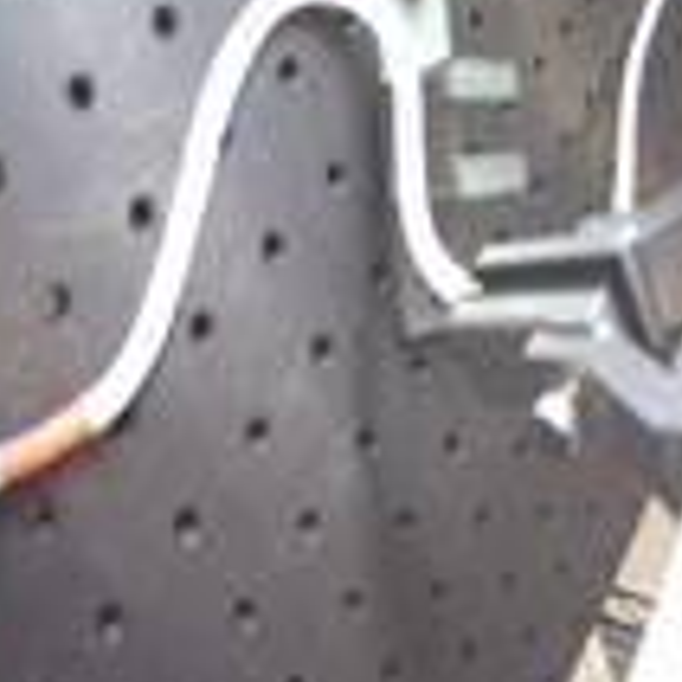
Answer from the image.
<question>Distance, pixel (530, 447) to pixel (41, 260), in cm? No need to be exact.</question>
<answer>17 centimetres</answer>
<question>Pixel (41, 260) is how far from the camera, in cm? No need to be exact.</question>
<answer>13 centimetres</answer>
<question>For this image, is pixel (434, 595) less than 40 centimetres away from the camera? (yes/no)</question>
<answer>Yes</answer>
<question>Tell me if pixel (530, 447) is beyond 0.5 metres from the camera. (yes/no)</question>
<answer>No</answer>
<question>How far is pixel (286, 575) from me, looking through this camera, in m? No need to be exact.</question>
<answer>0.17 metres</answer>
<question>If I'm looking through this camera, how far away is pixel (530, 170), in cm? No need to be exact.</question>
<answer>23 centimetres</answer>
